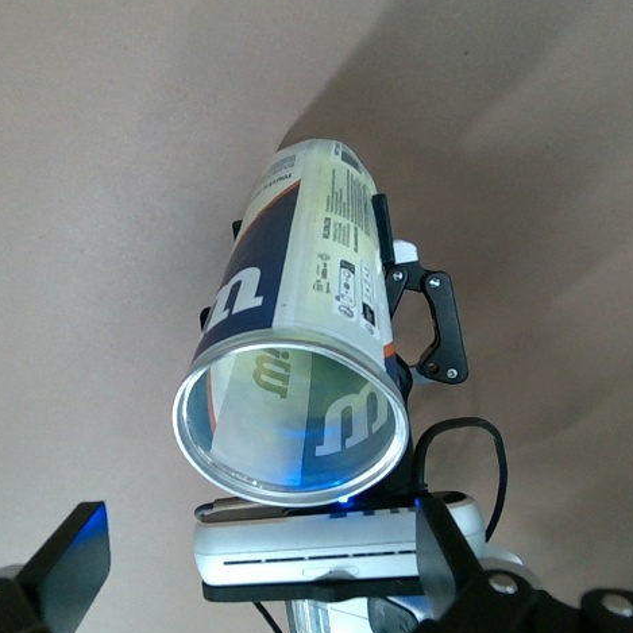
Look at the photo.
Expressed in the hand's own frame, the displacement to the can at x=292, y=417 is 9 millimeters right, 15 millimeters up and 44 millimeters forward.
